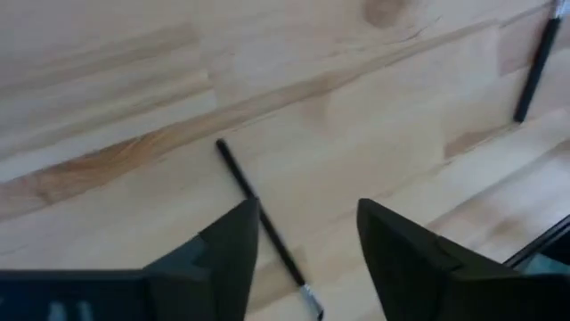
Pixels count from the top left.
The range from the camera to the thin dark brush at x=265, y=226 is 167 mm.
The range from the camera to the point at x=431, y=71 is 190 mm.
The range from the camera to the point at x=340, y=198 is 185 mm.
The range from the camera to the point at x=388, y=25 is 169 mm.
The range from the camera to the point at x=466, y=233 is 250 mm.
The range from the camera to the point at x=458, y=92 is 205 mm.
